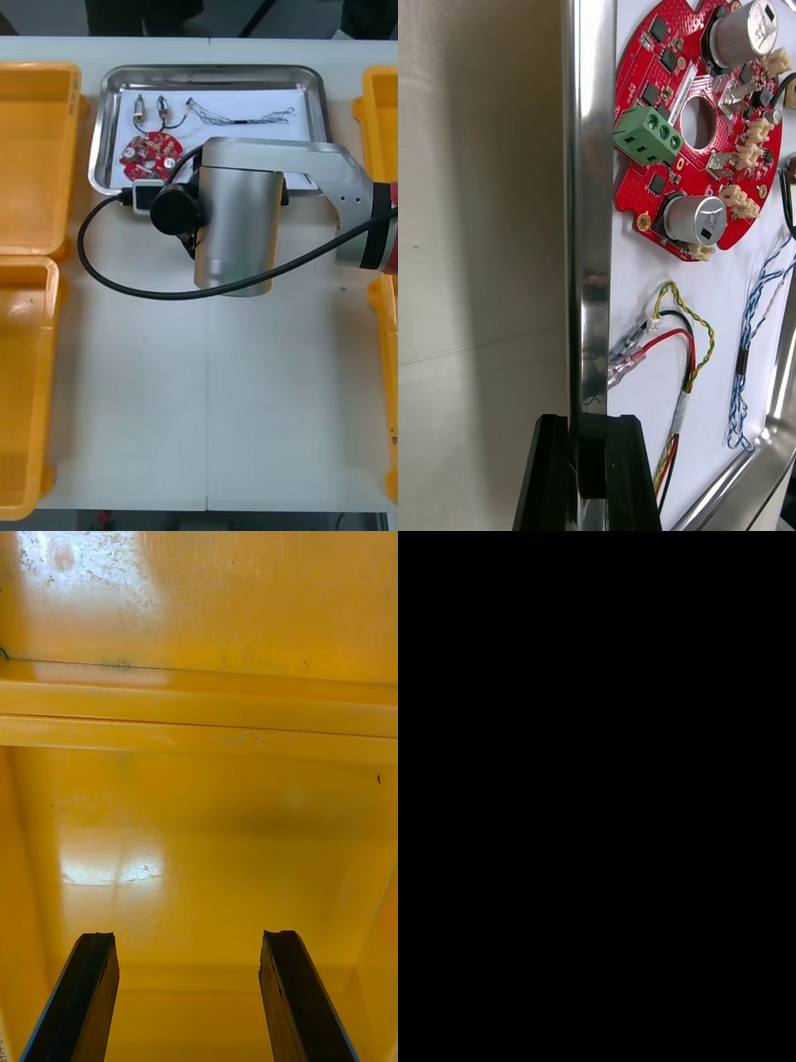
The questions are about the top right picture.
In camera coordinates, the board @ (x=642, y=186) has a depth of 14.8 centimetres.
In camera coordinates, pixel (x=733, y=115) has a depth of 16.5 centimetres.
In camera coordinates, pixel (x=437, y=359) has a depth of 12.6 centimetres.
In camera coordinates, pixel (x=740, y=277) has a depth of 23.1 centimetres.
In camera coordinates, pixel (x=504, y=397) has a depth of 14.8 centimetres.
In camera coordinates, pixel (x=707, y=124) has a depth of 16.5 centimetres.
